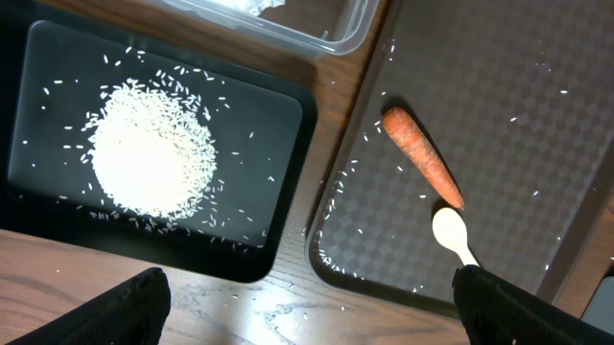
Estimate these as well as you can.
To line up with the black tray at pixel (56, 44), the gripper must shift left.
In the pointing direction, the distance still to close between the jaws and the black tray at pixel (56, 44) is 22.1 cm.
Measured along the approach axis, the fingertips are short of the carrot stick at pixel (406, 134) by 20.8 cm.
I need to move sideways to line up with the carrot stick, and the move is 9.1 cm to the right.
